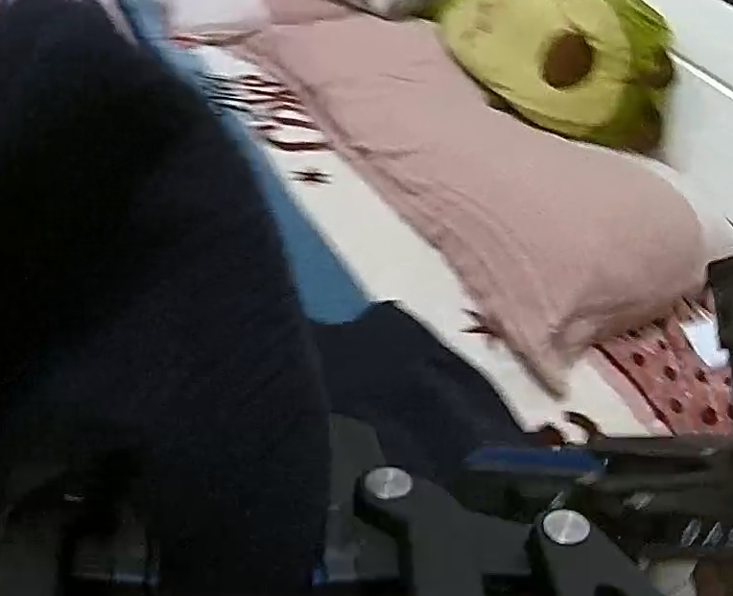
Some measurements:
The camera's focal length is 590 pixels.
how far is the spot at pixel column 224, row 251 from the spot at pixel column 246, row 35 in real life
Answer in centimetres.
86.6 cm.
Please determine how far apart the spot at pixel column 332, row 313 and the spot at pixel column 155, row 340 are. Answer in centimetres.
34.7 cm.
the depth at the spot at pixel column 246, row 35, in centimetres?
83.5 cm.
